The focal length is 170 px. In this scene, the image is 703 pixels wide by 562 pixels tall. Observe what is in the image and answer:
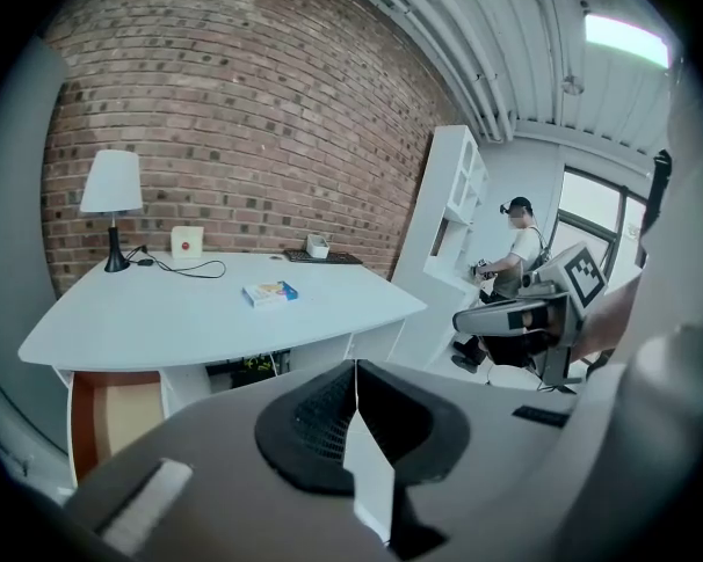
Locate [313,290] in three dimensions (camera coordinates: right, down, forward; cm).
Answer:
(-12.9, 3.2, 59.0)

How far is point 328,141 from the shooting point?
742mm

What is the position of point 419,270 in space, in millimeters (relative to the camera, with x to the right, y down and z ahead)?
(519, -78, 1289)

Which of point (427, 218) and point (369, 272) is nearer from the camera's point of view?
point (369, 272)

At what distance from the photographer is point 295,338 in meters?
0.36

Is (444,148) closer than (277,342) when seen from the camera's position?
No

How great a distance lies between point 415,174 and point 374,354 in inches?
52.75

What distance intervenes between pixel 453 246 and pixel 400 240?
2.183ft

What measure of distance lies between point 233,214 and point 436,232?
1.24 meters

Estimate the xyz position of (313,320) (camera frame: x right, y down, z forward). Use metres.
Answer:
(-0.096, 0.101, 0.435)

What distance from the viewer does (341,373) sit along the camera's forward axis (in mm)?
93

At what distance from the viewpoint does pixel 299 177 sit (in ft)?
2.47

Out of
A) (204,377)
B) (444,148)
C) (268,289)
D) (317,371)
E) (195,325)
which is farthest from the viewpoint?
(444,148)

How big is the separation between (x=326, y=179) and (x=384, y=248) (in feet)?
2.35

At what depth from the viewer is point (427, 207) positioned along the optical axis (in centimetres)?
118.6

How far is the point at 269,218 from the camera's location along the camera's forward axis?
758 millimetres

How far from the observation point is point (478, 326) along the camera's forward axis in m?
0.17

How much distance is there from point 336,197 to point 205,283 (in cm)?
77.0

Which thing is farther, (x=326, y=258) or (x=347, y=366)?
(x=326, y=258)

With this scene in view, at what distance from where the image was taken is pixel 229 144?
50.4 cm

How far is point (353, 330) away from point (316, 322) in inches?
3.92

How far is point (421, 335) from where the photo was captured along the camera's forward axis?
51.31 inches

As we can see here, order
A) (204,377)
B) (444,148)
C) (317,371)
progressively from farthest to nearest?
(444,148), (204,377), (317,371)
